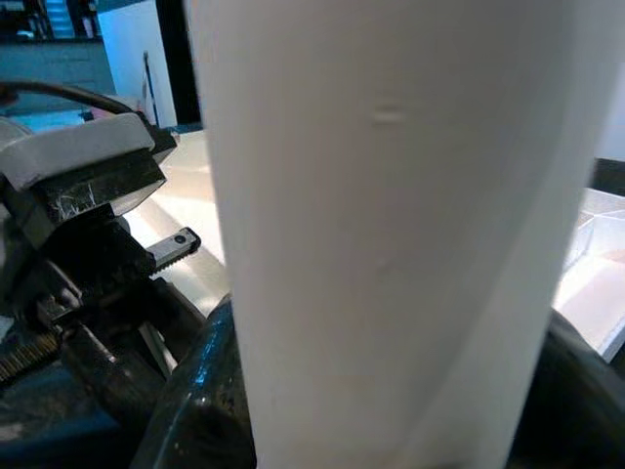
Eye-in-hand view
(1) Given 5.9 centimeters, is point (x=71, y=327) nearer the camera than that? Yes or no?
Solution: no
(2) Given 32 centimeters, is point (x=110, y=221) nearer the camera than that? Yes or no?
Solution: yes
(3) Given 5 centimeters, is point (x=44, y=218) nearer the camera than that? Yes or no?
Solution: no
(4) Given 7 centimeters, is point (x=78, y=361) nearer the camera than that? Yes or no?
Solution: no
